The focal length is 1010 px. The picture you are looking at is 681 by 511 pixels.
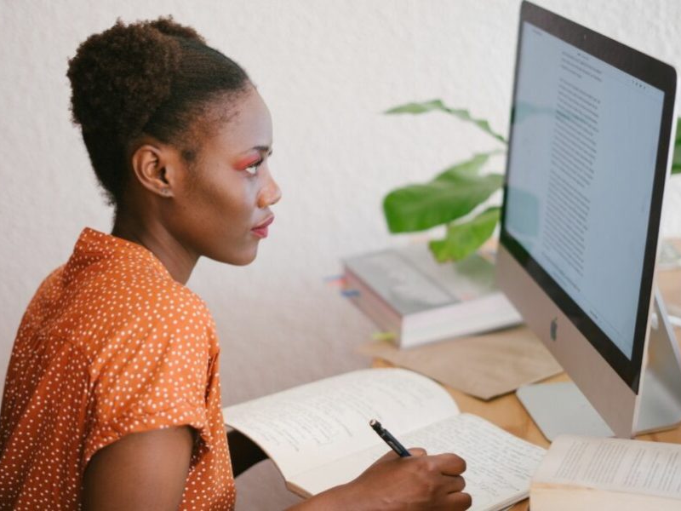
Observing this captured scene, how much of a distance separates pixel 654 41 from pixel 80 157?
3.32 feet

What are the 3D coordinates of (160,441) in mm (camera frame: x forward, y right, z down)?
(856, -153, 158)

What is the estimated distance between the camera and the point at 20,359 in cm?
103

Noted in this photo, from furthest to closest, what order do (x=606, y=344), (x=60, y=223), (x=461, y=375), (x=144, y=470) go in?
(x=60, y=223)
(x=461, y=375)
(x=606, y=344)
(x=144, y=470)

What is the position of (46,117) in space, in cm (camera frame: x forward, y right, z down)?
(175, -51, -24)

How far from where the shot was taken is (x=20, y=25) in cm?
169

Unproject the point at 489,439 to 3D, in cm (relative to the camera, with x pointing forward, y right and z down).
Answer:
(114, 17, 21)

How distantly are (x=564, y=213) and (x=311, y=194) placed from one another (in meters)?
0.79

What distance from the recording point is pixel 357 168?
1.87m

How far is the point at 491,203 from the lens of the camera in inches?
73.8

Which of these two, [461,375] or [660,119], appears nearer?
[660,119]

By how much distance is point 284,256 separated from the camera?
1.92 m

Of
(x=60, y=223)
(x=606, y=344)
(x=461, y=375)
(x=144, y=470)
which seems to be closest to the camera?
(x=144, y=470)

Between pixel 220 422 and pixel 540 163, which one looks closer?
pixel 220 422

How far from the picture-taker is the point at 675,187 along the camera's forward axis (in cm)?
180

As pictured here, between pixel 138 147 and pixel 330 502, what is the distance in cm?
39

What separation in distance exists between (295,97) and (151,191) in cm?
84

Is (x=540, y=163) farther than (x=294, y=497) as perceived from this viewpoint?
No

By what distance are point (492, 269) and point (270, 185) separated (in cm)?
60

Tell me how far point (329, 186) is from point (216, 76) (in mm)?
893

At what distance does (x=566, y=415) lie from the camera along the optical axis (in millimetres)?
1224

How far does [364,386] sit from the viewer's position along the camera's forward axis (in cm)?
126

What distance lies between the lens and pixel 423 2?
5.75 ft
